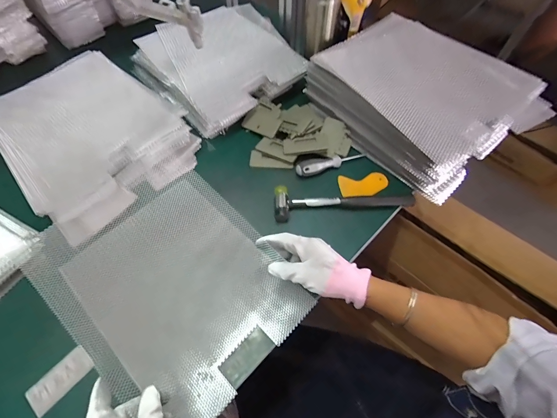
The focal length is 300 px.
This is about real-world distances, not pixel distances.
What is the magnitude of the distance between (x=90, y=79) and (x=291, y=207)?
50.9cm

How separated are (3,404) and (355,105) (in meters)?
0.700

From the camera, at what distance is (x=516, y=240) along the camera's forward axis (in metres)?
0.674

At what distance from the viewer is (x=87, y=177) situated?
502 millimetres

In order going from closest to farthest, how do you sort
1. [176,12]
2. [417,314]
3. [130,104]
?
1. [176,12]
2. [417,314]
3. [130,104]

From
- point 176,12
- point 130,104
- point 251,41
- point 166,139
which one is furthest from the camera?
point 251,41

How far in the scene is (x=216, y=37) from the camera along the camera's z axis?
66.4cm

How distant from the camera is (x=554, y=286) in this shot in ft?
2.019

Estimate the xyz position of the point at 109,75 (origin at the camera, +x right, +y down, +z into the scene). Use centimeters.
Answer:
(-35.9, -28.4, 62.8)

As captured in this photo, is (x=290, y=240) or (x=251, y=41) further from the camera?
(x=251, y=41)

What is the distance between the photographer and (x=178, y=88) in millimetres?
602

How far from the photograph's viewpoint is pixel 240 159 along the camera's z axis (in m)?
0.598

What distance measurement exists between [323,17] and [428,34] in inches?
9.14

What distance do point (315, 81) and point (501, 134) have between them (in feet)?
1.162

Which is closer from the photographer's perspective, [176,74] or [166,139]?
[166,139]

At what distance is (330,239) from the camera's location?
53.3 cm

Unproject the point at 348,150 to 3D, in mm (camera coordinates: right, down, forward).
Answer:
(142, -120, 603)

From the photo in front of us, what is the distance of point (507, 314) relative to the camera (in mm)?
533

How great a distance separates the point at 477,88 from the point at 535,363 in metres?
0.546

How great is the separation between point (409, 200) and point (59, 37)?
92.9 cm

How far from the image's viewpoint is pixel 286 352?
602 mm

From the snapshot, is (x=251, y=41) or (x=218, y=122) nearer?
(x=218, y=122)

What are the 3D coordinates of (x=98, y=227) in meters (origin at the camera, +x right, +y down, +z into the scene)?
(-0.301, 0.031, 0.495)
